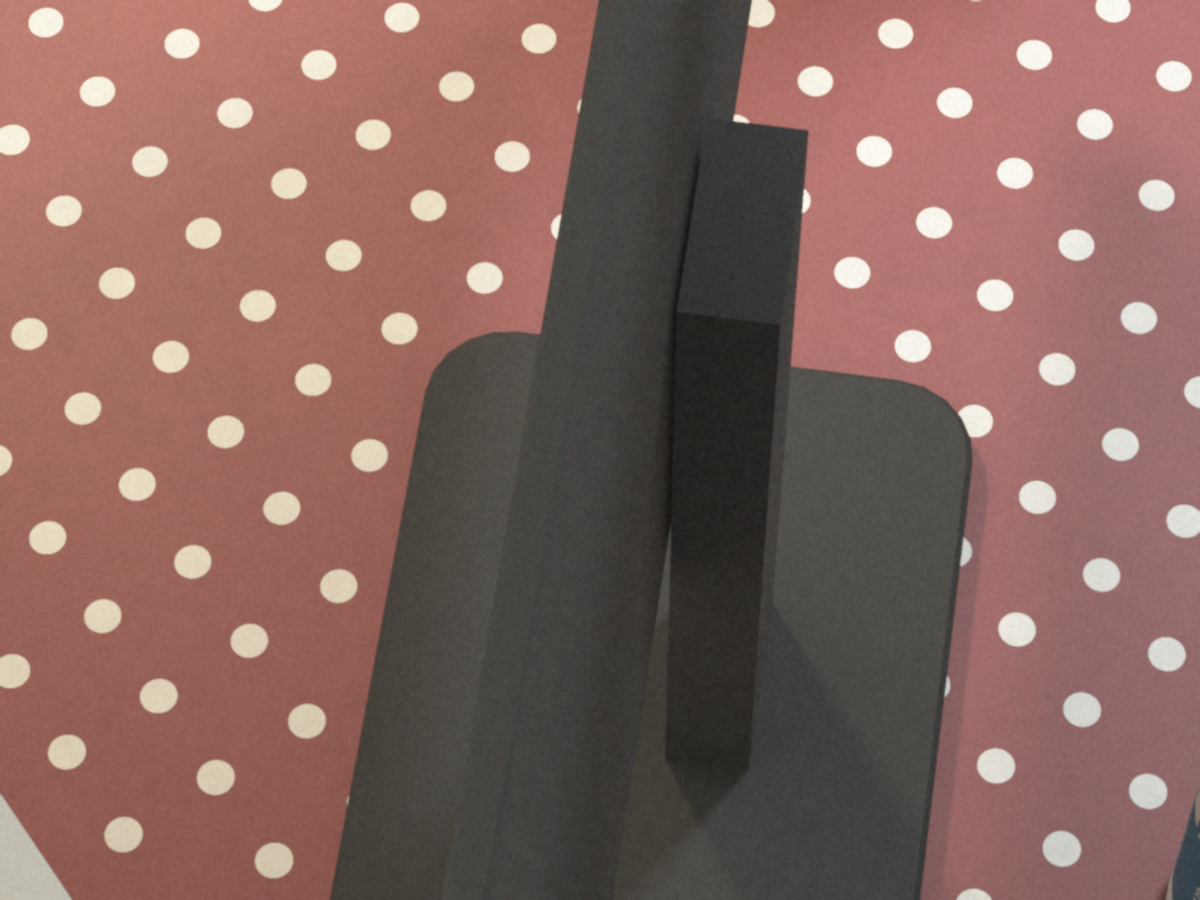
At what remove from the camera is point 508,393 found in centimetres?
132.1

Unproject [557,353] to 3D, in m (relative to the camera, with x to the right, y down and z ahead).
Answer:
(-0.008, -0.017, 0.767)

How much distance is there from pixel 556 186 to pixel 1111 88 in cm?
18.3

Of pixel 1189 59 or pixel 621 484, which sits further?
pixel 1189 59

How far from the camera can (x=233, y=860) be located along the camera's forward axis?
1261 mm

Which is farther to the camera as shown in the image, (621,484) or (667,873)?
(667,873)

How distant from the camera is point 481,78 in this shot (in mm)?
1386

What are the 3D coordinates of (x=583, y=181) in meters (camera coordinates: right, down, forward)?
(-0.003, -0.049, 0.783)

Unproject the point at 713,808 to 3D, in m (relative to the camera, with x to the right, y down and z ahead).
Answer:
(0.033, 0.105, 1.257)

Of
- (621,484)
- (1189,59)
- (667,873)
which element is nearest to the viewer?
(621,484)

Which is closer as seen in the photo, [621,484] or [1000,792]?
[621,484]

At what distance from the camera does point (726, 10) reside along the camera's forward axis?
110.2cm

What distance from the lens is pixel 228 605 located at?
4.262 feet

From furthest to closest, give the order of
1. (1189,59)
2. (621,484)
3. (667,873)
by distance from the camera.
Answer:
(1189,59)
(667,873)
(621,484)

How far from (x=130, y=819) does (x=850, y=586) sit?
0.741 ft

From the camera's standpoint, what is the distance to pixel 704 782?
126.1 cm

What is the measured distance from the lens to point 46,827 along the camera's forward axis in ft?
4.153

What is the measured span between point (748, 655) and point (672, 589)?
1.65 inches

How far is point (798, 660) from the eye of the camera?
4.197ft

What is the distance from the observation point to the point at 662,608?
1287 mm

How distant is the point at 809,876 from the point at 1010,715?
84 mm

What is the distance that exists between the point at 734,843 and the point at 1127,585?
150mm

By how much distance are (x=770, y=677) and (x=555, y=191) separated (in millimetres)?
186
